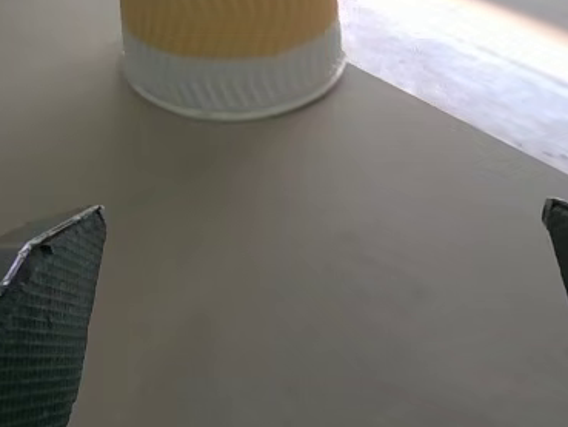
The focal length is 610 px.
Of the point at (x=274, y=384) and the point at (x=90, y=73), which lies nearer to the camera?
The point at (x=274, y=384).
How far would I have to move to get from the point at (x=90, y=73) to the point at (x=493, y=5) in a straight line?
164 mm.
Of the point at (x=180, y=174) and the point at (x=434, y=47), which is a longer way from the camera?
The point at (x=434, y=47).
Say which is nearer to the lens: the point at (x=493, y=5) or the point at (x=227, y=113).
The point at (x=227, y=113).
